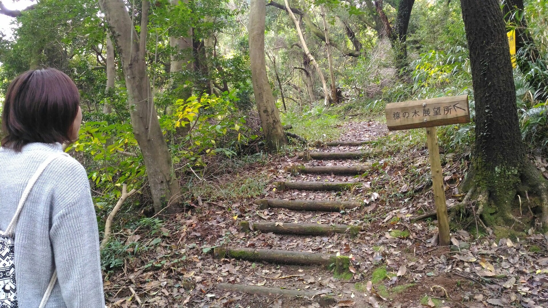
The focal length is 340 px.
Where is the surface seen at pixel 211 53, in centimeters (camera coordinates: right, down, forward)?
(-145, -234, 788)

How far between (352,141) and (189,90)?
12.5 feet

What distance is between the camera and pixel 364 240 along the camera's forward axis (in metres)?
4.27

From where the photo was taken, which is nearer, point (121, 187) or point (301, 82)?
point (121, 187)

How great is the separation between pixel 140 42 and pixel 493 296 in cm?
520

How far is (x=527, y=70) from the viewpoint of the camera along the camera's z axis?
517 centimetres

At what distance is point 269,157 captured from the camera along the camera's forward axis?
7312 mm

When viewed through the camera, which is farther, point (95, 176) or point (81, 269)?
point (95, 176)

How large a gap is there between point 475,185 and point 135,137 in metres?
4.68

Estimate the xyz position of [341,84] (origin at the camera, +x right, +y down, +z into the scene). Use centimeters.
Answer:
(285, -293, 1423)

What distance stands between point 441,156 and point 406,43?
8296 millimetres

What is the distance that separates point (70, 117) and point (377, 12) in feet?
48.4

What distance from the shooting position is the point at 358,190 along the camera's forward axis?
545 cm

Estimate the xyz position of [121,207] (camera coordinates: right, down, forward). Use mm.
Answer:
(-2612, 921, 5805)

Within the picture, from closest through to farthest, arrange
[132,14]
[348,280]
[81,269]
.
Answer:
[81,269] → [348,280] → [132,14]

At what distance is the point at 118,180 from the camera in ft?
18.7

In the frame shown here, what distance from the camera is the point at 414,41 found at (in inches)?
571

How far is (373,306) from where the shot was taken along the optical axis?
10.5 ft

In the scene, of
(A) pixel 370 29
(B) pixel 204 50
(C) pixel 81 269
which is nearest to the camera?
(C) pixel 81 269

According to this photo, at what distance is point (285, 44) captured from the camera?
19.2 metres

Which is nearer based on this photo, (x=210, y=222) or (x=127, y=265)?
(x=127, y=265)

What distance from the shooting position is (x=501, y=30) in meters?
4.00

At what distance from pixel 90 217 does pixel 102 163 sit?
5.19 metres
